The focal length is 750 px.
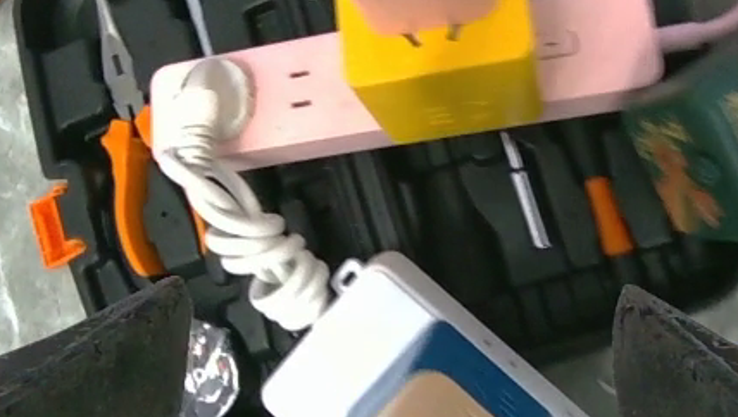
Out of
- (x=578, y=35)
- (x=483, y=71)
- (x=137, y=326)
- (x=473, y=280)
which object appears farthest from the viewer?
(x=473, y=280)

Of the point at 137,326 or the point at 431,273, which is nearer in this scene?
the point at 137,326

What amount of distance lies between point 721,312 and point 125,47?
0.996 feet

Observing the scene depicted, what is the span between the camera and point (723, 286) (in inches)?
11.06

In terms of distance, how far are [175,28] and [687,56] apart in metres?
0.231

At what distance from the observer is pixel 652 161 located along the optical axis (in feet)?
0.855

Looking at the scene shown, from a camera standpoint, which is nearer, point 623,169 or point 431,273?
point 623,169

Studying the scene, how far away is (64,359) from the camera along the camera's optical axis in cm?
10.2

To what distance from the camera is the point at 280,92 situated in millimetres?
301

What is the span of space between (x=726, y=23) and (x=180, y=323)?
23.4cm

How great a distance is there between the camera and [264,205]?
0.343m

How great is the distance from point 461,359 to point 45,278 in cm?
25.9

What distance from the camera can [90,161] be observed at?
0.373 m

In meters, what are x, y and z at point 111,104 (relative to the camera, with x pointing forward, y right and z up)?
(0.374, -0.125, 0.051)

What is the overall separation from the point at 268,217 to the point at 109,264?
0.113 meters

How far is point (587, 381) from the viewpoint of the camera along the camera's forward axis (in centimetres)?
32.5

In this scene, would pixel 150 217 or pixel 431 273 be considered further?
pixel 150 217

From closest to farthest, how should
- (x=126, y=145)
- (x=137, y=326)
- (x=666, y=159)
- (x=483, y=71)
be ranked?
(x=137, y=326), (x=483, y=71), (x=666, y=159), (x=126, y=145)

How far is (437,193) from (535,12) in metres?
0.091

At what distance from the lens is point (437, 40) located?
22.4 cm

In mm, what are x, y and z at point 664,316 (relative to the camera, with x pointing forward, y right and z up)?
(117, 48, -17)

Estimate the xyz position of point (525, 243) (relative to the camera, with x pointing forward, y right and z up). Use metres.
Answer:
(0.318, 0.068, -0.015)

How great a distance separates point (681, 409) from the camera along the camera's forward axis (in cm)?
10.3
